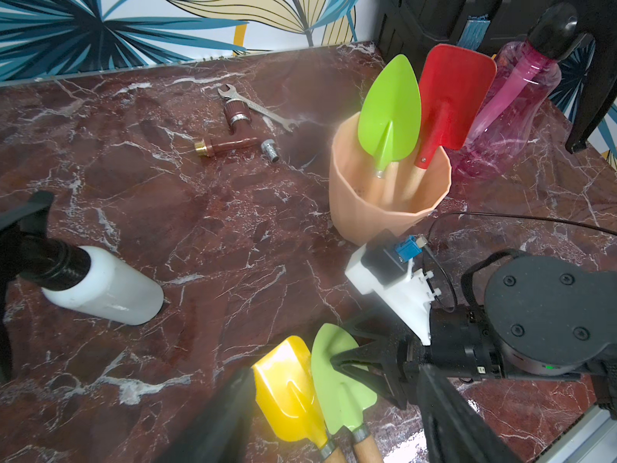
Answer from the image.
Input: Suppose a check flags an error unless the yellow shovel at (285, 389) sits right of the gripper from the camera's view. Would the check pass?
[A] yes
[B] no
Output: B
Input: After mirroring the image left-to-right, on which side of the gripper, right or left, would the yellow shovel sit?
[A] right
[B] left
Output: A
